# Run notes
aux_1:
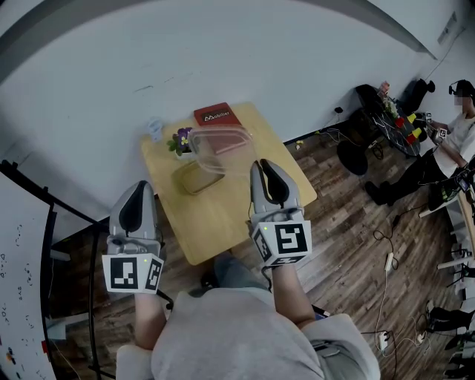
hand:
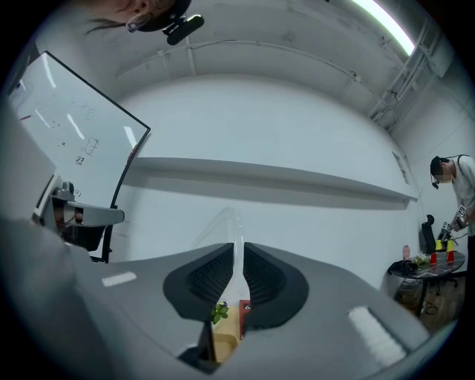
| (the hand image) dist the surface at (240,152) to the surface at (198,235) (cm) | 50.7 |
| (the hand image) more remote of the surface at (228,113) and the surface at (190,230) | surface at (228,113) |
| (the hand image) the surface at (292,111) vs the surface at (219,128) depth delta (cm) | 14.2 |
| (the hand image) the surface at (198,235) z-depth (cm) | 55.9 |
